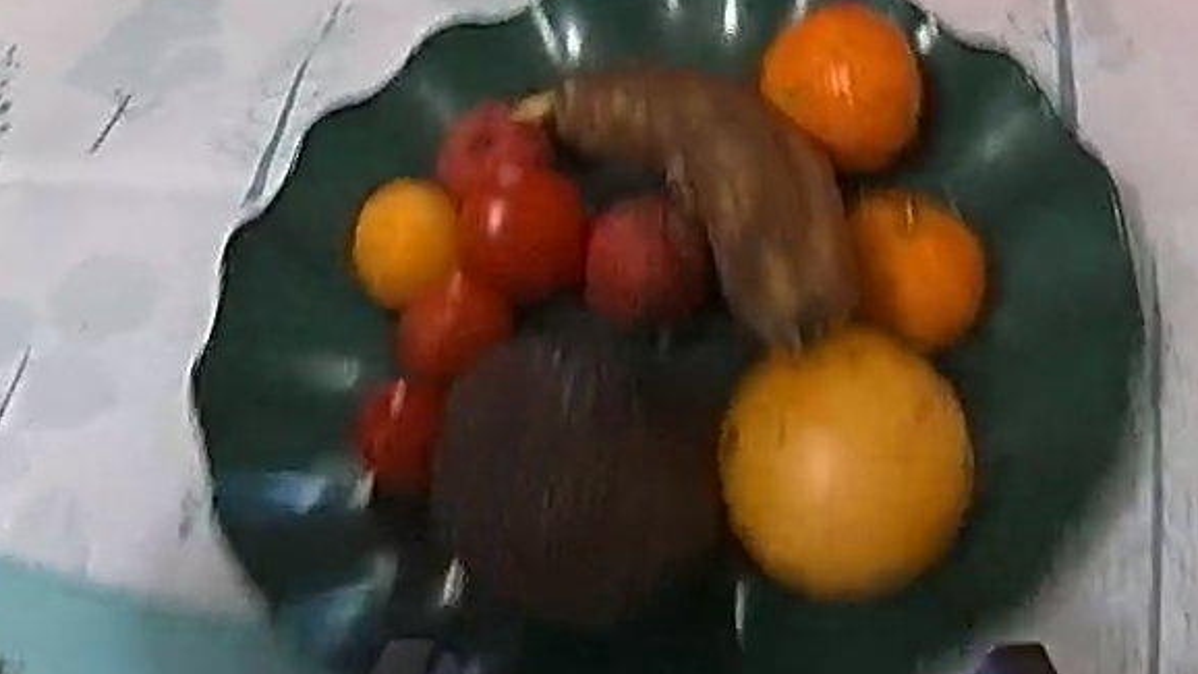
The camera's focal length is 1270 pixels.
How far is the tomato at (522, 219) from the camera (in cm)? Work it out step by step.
Actual span ≈ 3.4 cm
Opposite edges: (522, 171), (522, 301)
Span in pixels = 301 − 171 = 130 px
Depth = focal length × actual span ÷ span in pixels = 1270 × 3.4 ÷ 130 = 33.2 cm
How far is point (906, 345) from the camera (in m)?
0.301
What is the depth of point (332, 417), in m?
0.323
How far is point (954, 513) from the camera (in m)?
0.261
